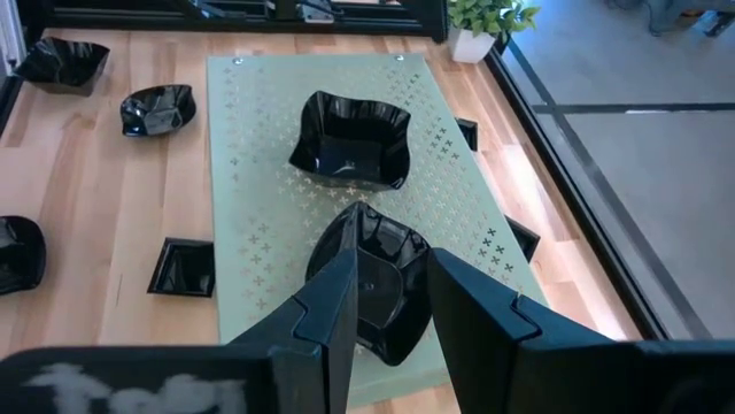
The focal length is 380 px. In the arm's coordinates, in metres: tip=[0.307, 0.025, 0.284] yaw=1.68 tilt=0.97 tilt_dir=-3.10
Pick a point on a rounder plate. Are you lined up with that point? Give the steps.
Rounder plate: at (385, 292)
Spot straight below the gripper: (343, 404)
Offset right in the image ≈ 0.016 m
Offset up in the image ≈ 0.044 m
Image right, in the arm's axes = (cos(yaw), sin(yaw)) = (cos(1.68), sin(1.68)) = (-0.109, 0.994)
Image up, in the arm's axes = (-sin(yaw), cos(yaw)) = (-0.994, -0.109)
Move = offset right × image right + offset up × image up = 0.016 × (-0.109, 0.994) + 0.044 × (-0.994, -0.109) = (-0.045, 0.011) m
New position = tip + move = (0.307, 0.025) + (-0.045, 0.011) = (0.262, 0.036) m
Length of the move = √((-0.045)² + 0.011²) = 0.046 m
Lined up (within 0.02 m)? 0.046 ≥ 0.02, so no
